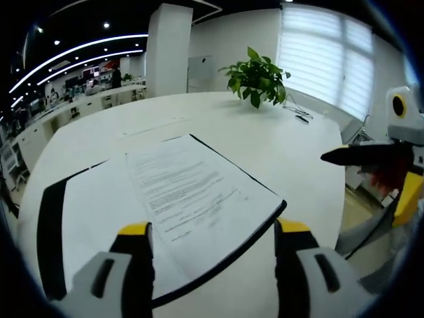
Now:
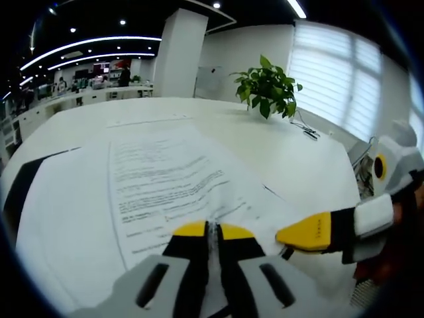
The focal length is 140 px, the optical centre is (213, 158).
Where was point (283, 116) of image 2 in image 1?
[274, 104]
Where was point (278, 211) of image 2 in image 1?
[260, 196]
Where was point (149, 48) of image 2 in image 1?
[136, 44]
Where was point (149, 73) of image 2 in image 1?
[139, 69]
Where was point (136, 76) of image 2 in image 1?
[127, 74]
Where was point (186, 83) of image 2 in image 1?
[178, 75]
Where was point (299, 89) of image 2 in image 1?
[287, 77]
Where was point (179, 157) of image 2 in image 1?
[184, 161]
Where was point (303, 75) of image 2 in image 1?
[294, 57]
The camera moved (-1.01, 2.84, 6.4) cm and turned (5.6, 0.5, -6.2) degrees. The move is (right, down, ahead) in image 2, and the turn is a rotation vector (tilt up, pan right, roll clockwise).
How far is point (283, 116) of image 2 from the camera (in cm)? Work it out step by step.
Same point in image 1: (274, 104)
Lens distortion: too large to triangulate
Depth ~ 72.3 cm
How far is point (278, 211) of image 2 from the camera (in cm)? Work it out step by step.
Same point in image 1: (260, 196)
Lens distortion: too large to triangulate
Depth ~ 14.5 cm
